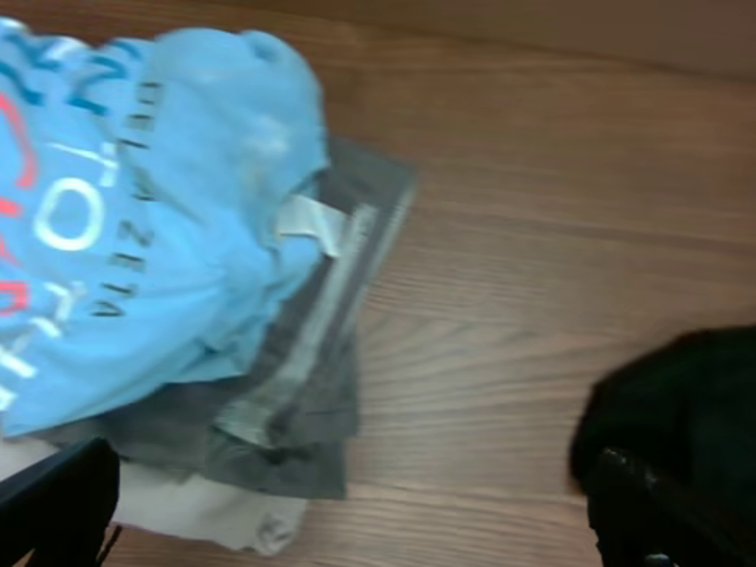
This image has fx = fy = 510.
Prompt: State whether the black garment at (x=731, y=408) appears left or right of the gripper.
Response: I'd say right.

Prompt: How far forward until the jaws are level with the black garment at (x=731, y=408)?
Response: 23.5 centimetres forward.

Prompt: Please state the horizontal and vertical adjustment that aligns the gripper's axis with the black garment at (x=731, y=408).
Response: Move the gripper 28.5 centimetres right and 18.3 centimetres down.

